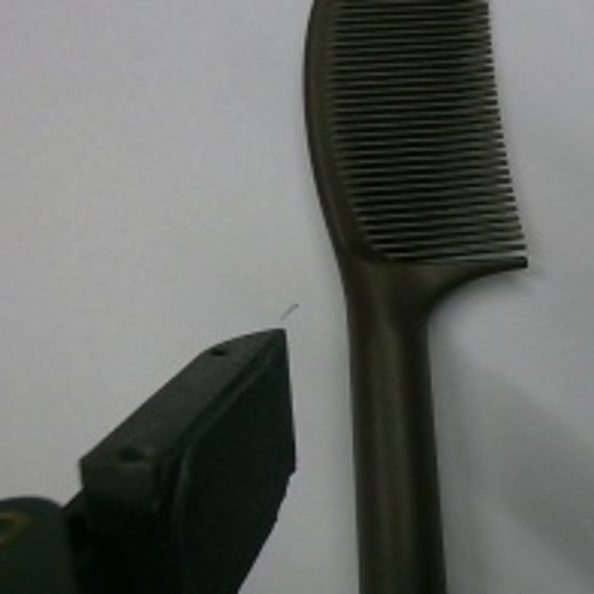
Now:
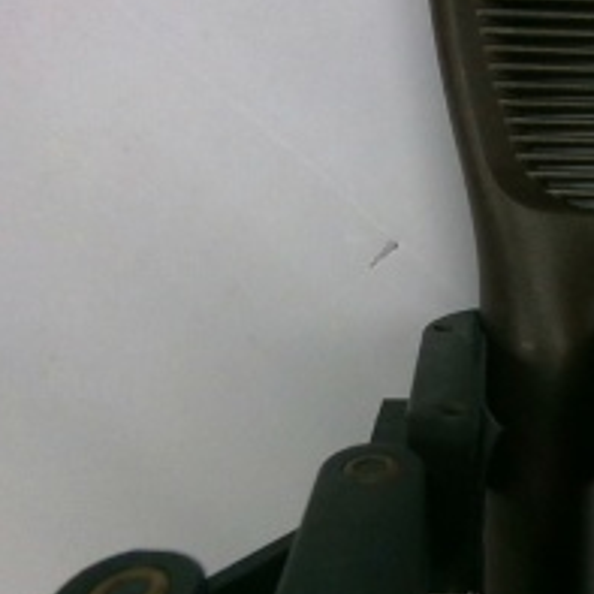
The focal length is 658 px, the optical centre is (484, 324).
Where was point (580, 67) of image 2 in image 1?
[405, 183]
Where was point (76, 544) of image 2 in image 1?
hidden
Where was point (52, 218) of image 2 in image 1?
[59, 307]
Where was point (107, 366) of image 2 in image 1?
[85, 408]
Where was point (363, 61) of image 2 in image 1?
[275, 195]
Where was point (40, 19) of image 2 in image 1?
[69, 185]
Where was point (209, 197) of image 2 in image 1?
[170, 285]
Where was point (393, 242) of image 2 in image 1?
[295, 303]
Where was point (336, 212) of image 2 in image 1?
[255, 288]
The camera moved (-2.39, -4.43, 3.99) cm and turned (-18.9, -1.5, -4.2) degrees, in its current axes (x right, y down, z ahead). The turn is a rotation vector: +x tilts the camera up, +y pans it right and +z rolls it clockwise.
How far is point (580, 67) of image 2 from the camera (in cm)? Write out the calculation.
Match in image 1: (405, 183)
Lens distortion: small
With the camera's turn undone = (405, 183) rotated by (18.9, 1.5, 4.2) degrees = (433, -76)
Parallax in x = 433 - 580 = -147 px
Pixels from centre = 433 - 484 = -51 px
Depth = (focal length * move right - pixels from centre * move ahead) / parallax = (658 * (-2.39) - (-51) * 3.99) / (-147) = (-1572.62 - (-203.49)) / (-147) = -1369.13 / (-147) = 9.3 cm
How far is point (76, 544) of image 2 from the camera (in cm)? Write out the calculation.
Match in image 1: hidden, so can't triangulate
Depth by eye ≈ 12.4 cm
